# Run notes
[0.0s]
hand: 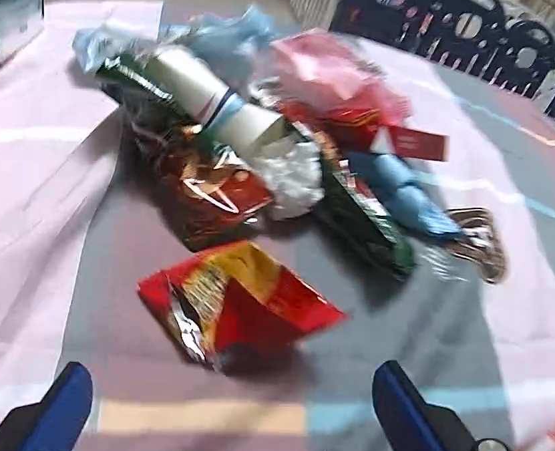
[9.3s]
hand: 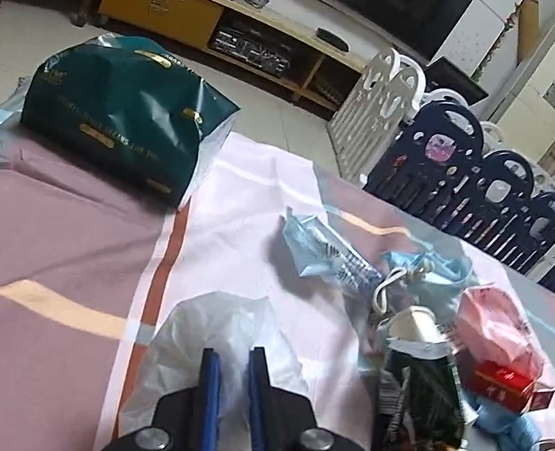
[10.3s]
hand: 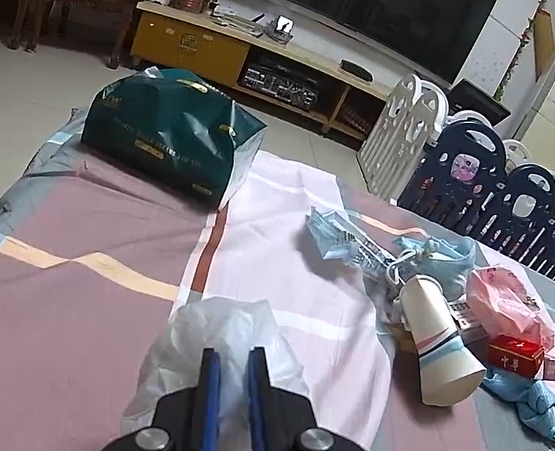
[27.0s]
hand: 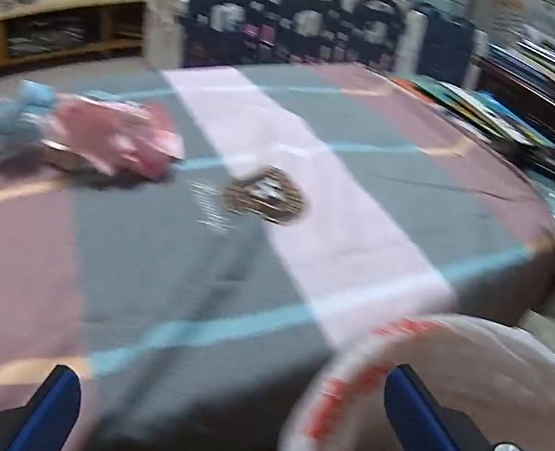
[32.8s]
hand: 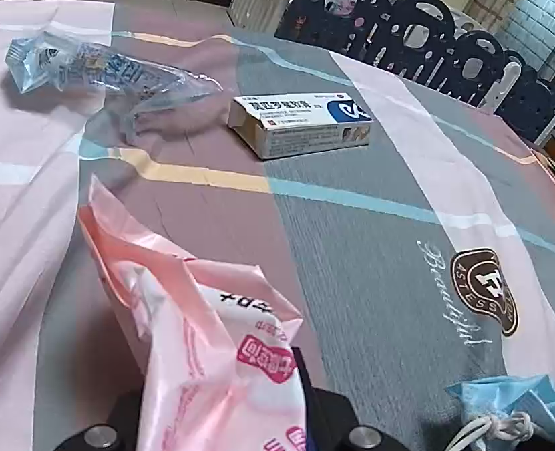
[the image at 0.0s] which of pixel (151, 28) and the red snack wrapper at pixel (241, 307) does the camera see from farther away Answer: Pixel (151, 28) is the more distant one.
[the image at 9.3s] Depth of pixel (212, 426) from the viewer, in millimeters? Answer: Somewhere near 79 millimetres.
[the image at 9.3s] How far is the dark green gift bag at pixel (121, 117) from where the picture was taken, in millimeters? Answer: Roughly 277 millimetres.
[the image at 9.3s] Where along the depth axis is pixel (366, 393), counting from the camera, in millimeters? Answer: Pixel (366, 393) sits about 241 millimetres away.
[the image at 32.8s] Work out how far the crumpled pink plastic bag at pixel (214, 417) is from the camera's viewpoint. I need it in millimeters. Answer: Estimated at 78 millimetres.
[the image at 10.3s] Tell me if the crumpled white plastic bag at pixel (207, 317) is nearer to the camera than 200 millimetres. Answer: Yep
